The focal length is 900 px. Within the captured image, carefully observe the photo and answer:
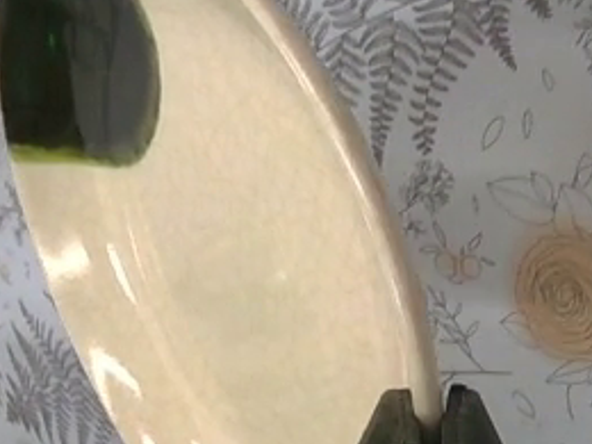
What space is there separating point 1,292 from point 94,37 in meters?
0.383

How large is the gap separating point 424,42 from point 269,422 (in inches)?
6.08

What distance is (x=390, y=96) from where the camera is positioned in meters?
0.310

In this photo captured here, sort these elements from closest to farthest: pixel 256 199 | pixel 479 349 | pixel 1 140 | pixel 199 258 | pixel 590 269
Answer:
pixel 256 199 < pixel 199 258 < pixel 590 269 < pixel 479 349 < pixel 1 140

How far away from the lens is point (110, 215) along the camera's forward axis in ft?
0.708

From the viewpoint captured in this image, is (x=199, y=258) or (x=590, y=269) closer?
(x=199, y=258)

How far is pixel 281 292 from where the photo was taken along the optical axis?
6.77 inches

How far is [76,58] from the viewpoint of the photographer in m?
0.196

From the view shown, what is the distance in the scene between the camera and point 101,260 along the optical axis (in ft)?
0.732

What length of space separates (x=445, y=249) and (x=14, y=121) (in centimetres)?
14.7

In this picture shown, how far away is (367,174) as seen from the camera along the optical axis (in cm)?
12.2

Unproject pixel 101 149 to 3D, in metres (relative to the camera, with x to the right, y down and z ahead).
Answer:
(-0.042, -0.016, 0.208)

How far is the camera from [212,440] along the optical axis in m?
0.211

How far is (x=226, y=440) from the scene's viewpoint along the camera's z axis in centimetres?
20.7

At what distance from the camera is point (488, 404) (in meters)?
0.301

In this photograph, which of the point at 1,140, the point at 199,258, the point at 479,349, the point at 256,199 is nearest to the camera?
the point at 256,199

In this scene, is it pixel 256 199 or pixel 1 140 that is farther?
pixel 1 140

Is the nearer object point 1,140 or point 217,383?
point 217,383

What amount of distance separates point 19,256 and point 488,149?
0.317 metres

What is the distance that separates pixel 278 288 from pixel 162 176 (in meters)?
0.040

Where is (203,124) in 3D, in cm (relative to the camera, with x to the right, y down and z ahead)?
(-1.7, -1.8, 17.5)

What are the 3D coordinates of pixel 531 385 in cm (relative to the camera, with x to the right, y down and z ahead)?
(7.8, 5.4, 28.7)
